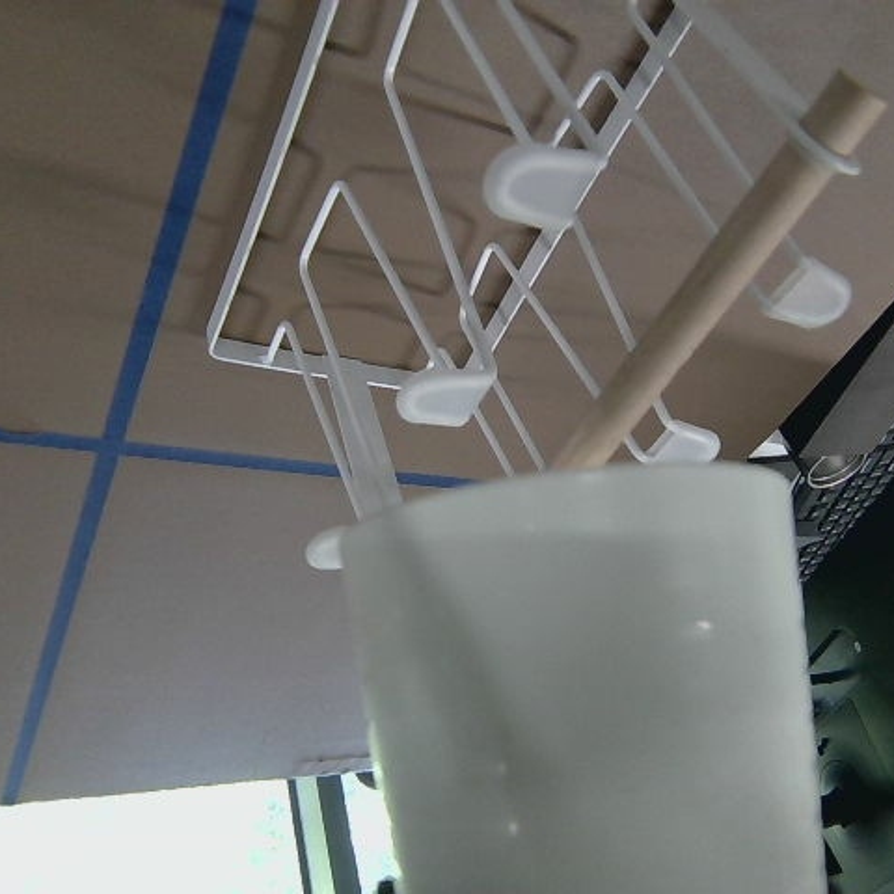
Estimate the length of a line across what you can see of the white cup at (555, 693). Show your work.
Physical size ≈ 6.5 cm
Edges: (368, 709), (804, 673)
Size in the image = √((804 − 368)² + (709 − 673)²) = 437 px
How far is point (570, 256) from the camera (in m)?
0.420
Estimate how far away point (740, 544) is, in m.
0.121
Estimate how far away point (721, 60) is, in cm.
36.6
